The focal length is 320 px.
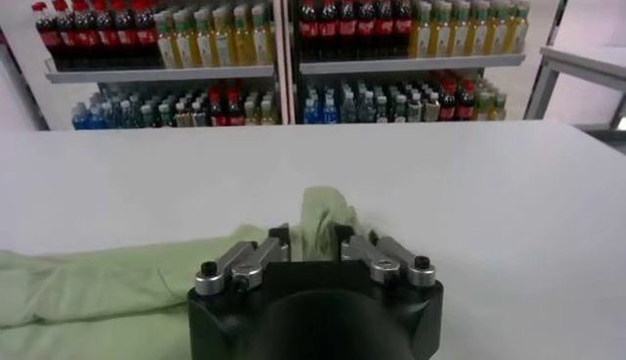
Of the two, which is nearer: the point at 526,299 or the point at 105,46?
the point at 526,299

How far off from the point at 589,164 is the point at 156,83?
5.286ft

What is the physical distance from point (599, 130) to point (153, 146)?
2.603 metres

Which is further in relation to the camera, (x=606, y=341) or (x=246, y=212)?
(x=246, y=212)

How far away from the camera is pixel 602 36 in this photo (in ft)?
5.994

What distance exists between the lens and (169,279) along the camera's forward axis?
234mm

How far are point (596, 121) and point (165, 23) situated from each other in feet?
8.243

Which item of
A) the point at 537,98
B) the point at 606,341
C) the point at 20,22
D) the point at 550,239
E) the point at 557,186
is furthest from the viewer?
the point at 20,22

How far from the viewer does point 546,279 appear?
231 mm

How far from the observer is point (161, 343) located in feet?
0.645

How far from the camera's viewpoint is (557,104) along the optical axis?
79.70 inches

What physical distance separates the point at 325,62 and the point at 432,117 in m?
0.498

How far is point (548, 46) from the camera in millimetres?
1059

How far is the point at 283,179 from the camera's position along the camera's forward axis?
362 millimetres

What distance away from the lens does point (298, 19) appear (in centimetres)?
118.3

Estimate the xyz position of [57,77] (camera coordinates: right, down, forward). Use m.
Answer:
(-1.012, -0.404, 1.238)

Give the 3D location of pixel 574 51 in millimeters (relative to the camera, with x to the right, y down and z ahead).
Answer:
(795, -400, 978)

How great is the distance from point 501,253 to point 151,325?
262 millimetres

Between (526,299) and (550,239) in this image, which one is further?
(550,239)

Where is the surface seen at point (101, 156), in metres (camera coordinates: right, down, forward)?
(-0.290, -0.034, 0.428)

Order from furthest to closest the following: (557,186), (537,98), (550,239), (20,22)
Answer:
(20,22) > (537,98) > (557,186) > (550,239)

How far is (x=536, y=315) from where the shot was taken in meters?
0.206

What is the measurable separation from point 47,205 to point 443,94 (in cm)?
132.7
